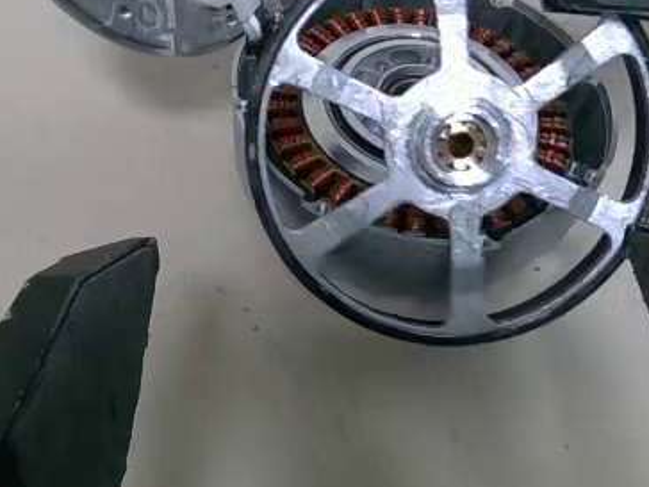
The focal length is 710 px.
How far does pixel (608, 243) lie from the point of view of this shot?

About 13.4 centimeters.

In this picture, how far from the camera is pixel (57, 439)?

About 6.9 centimeters.

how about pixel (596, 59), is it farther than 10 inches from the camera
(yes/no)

No.

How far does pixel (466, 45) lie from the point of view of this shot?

About 12.4 centimeters.

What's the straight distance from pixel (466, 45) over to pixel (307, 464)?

About 8.3 centimeters.

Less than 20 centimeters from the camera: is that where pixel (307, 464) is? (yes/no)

Yes.

